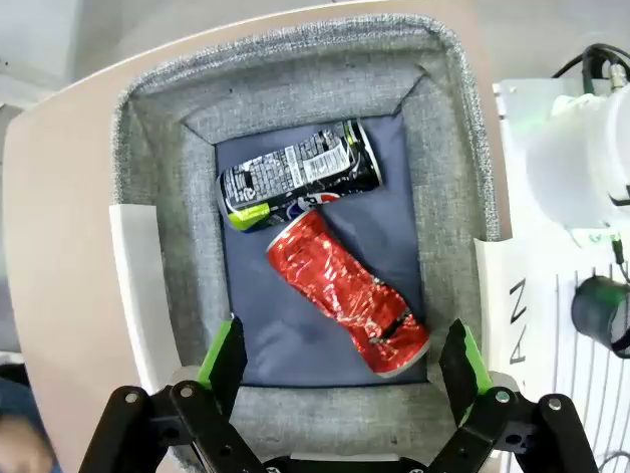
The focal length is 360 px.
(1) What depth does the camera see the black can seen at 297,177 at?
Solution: 246 millimeters
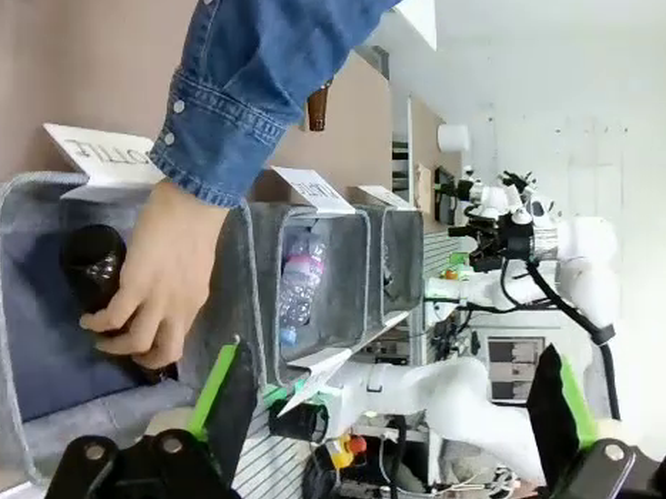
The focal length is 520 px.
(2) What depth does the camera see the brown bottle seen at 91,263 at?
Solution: 372 millimeters
